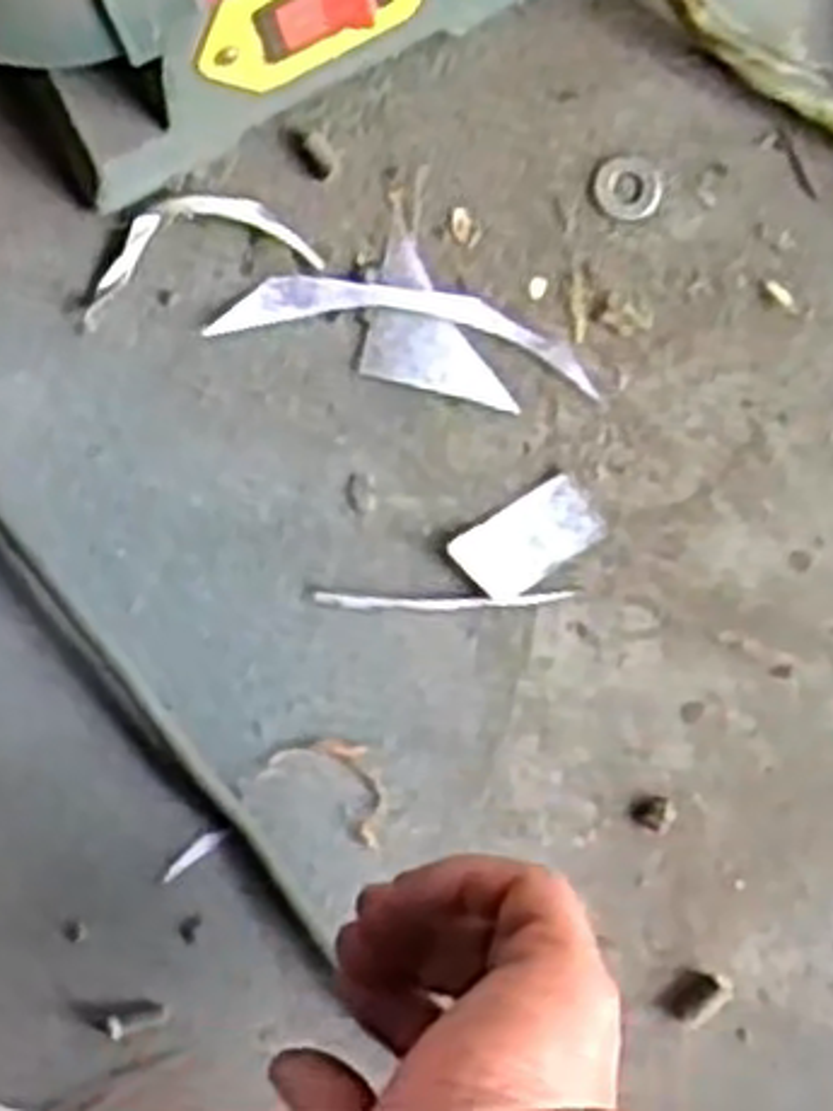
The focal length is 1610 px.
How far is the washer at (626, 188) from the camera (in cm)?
50.8
